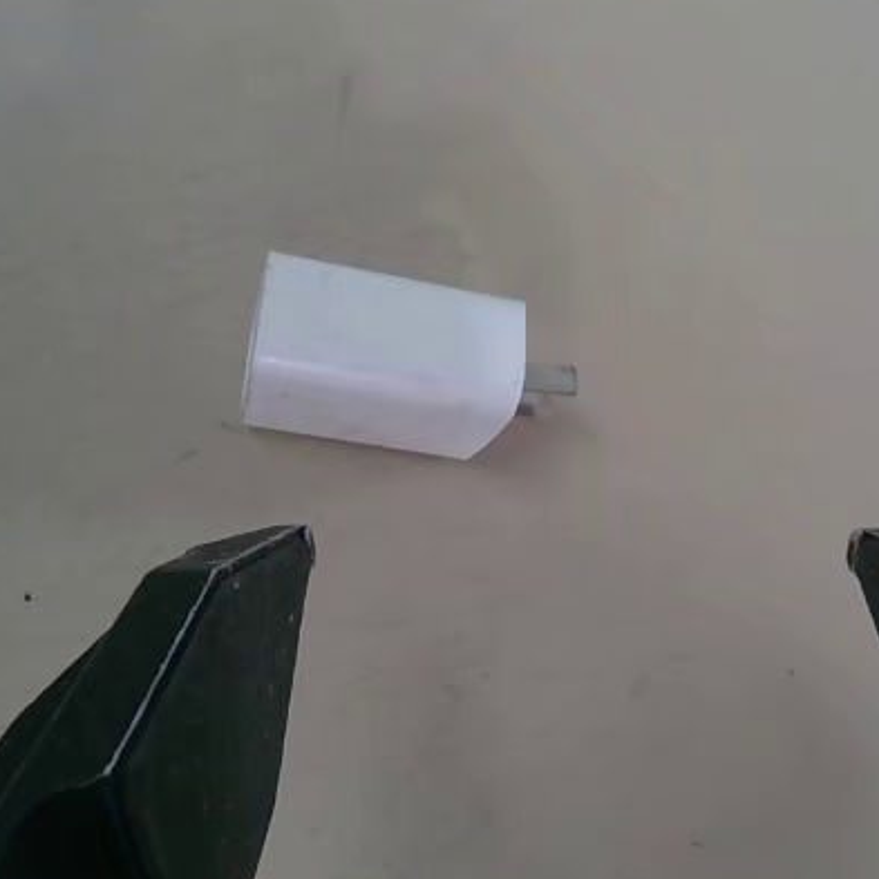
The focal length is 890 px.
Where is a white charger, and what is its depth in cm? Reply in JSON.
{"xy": [385, 358], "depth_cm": 14.2}
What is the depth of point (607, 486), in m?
0.167
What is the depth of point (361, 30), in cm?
18.7
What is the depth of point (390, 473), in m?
0.157
